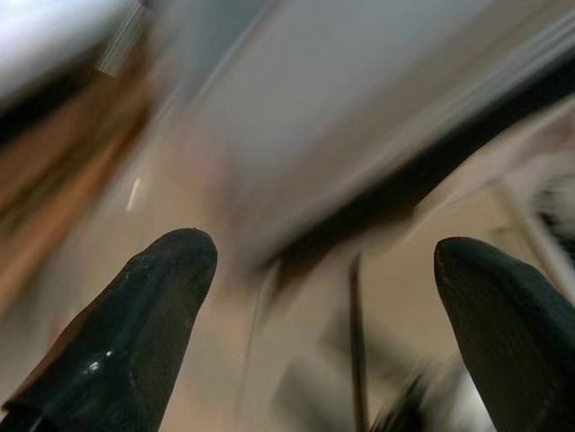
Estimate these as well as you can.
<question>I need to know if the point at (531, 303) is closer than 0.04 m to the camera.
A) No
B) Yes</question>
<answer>A</answer>
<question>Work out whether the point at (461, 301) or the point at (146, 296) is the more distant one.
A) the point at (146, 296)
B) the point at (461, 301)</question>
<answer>B</answer>
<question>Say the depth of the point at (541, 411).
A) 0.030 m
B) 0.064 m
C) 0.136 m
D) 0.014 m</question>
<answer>B</answer>
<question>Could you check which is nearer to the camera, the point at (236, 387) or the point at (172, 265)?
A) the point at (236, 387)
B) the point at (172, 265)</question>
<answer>B</answer>
